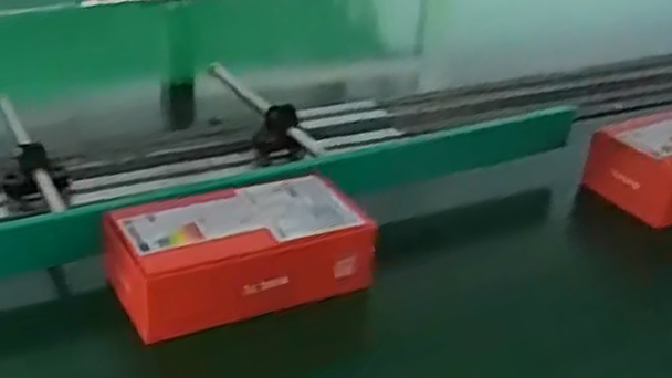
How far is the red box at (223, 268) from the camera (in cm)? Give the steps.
Endpoints: (111, 287), (375, 222)
Real span: about 20.3 cm
Apparent span = sqrt((375 - 111)^2 + (287 - 222)^2) = 272 px
Focal length: about 880 px
Depth = focal length * real span / apparent span = 880 * 20.3 / 272 = 65.7 cm
